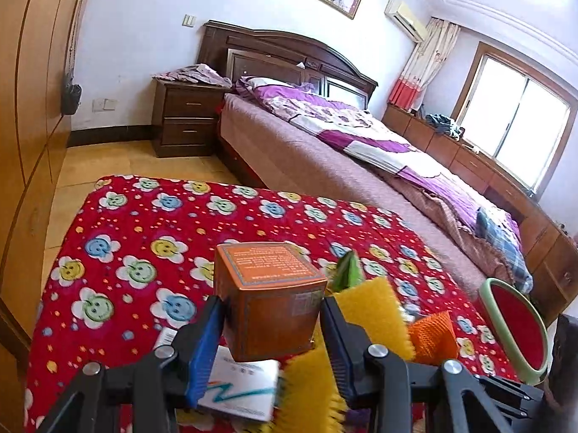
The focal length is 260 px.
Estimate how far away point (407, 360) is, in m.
0.162
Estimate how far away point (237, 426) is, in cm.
14.3
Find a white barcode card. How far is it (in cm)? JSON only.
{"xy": [236, 387], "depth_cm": 15.1}
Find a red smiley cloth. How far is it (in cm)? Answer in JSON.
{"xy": [139, 252], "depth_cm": 23.9}
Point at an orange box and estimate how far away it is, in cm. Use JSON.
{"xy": [267, 299], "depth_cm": 10.3}
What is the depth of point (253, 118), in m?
1.328
